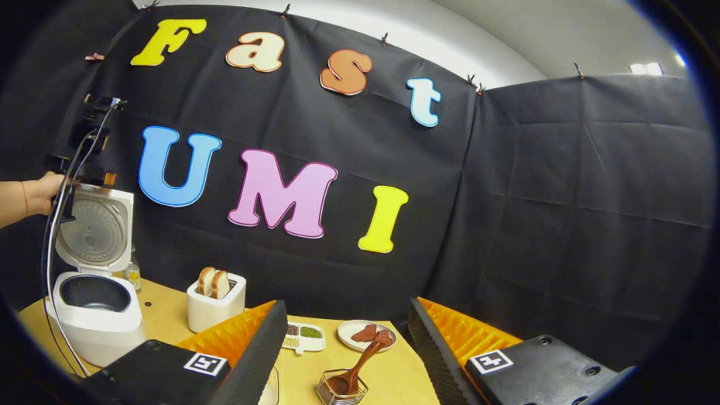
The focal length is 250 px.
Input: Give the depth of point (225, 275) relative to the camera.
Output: about 58.8 centimeters
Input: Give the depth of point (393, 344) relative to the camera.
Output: about 66.5 centimeters
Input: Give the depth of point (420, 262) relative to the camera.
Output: about 106.1 centimeters
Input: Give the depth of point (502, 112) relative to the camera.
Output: about 99.7 centimeters
